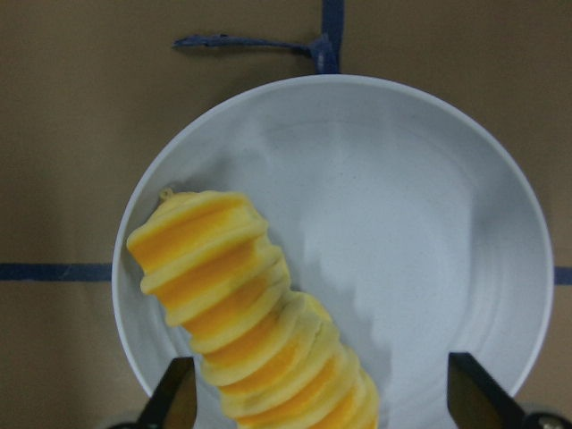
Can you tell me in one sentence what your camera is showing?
A yellow and orange ridged object is lying on a pale round plate, seen from above.
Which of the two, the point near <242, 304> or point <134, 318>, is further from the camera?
Point <134, 318> is the farther one.
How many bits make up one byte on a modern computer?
Eight bits
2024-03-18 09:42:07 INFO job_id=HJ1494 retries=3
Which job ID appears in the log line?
The job ID is HJ1494.
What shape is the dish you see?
It is round.
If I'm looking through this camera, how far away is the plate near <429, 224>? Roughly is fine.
About 20 cm from the camera.
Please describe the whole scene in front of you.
I'm looking down at a pale round plate on a brown surface marked with dark blue lines. A long, ridged object in yellow and orange lies on the left side of the plate, running down toward the bottom of the view. The dark tips of my gripper show at the lower edge.
